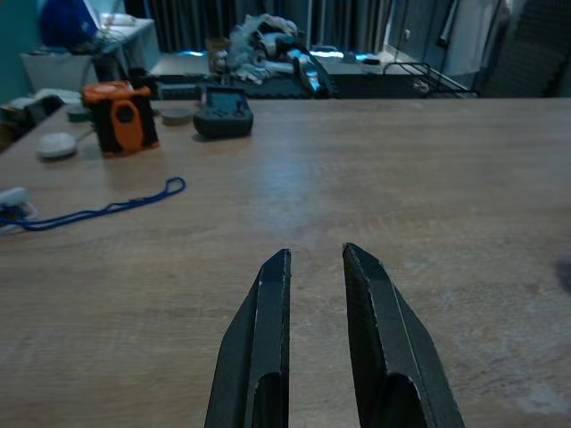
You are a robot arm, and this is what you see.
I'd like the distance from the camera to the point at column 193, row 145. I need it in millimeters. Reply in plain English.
The range from the camera to the point at column 193, row 145 is 562 mm.
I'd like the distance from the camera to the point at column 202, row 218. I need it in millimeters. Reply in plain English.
The range from the camera to the point at column 202, row 218 is 400 mm.
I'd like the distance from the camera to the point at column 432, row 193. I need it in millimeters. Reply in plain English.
The range from the camera to the point at column 432, row 193 is 459 mm.
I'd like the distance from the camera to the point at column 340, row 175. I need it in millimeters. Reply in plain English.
The range from the camera to the point at column 340, row 175 is 492 mm.
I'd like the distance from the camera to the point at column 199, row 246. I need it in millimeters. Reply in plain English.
The range from the camera to the point at column 199, row 246 is 359 mm.
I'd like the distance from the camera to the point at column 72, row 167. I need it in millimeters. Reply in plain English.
The range from the camera to the point at column 72, row 167 is 496 mm.
